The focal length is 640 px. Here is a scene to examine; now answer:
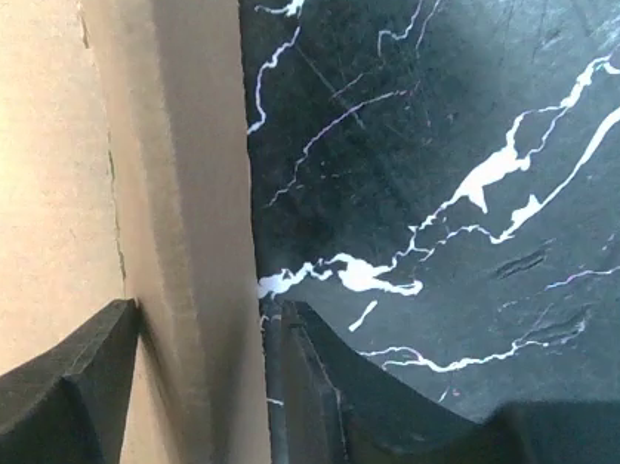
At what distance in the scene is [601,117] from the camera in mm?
140

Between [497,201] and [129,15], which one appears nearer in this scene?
[129,15]

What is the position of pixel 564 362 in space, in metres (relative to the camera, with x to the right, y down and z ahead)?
(0.064, 0.033, 0.170)

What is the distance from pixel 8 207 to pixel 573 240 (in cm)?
13.9

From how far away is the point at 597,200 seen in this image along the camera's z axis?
0.148 metres

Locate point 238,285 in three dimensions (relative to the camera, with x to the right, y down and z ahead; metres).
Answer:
(-0.016, 0.012, 0.142)

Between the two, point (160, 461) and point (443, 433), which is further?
point (160, 461)

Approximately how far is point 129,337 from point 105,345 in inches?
0.93

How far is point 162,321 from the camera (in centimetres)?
12.5

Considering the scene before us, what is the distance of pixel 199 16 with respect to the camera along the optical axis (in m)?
0.113

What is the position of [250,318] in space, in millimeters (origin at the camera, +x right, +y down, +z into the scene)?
(-15, 21, 152)

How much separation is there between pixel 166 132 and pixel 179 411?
0.195ft

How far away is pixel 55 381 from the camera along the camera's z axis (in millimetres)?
88

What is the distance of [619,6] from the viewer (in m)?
0.130

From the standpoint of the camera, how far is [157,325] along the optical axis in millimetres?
129

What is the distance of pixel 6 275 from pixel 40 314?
0.015 m

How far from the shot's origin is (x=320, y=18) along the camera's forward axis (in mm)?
135

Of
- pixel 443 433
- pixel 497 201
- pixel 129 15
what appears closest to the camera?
pixel 443 433

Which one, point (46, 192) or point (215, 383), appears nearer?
point (215, 383)

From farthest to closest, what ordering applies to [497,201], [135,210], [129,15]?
1. [497,201]
2. [135,210]
3. [129,15]

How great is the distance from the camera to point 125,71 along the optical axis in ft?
0.329

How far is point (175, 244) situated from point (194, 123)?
22mm

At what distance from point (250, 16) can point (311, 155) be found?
0.034m
